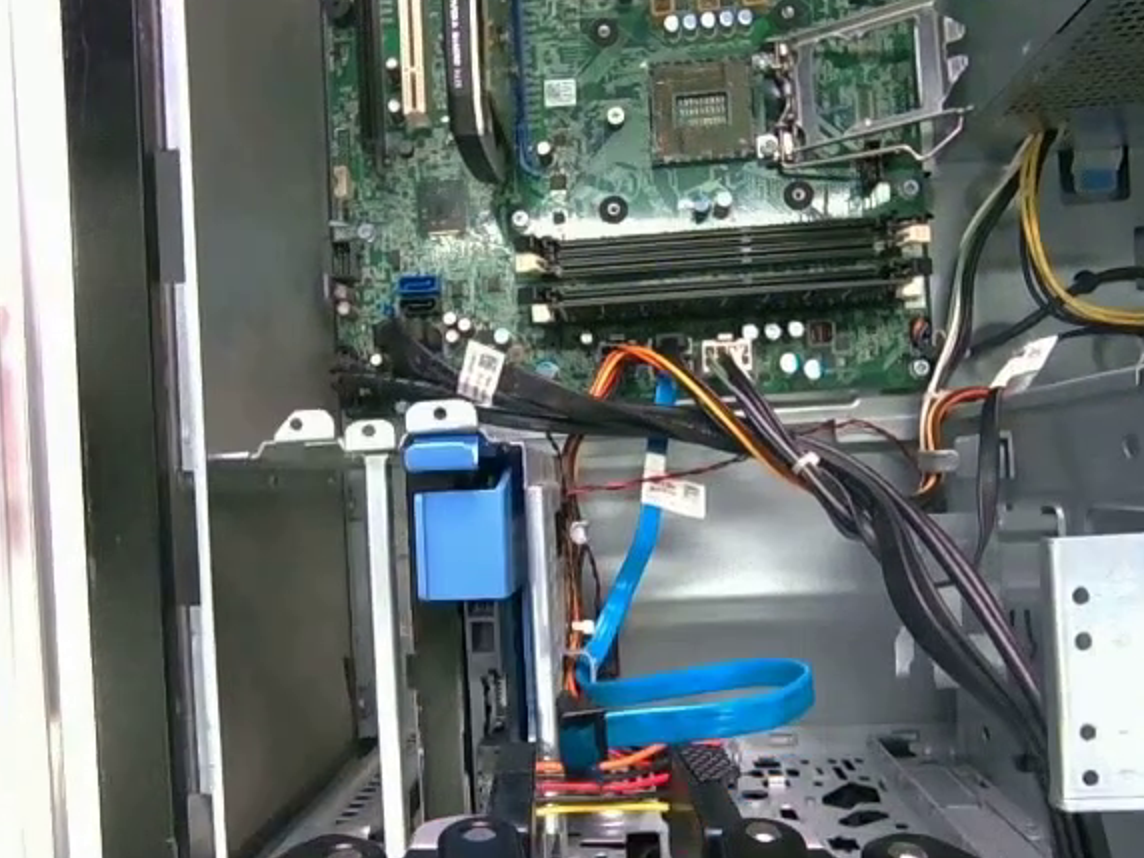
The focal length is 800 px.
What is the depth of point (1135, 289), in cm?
31.7
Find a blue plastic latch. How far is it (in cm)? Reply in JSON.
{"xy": [469, 535], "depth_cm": 19.1}
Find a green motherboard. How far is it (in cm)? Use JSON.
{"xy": [581, 205], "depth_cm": 33.0}
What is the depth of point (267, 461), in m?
0.22
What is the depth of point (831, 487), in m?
0.26
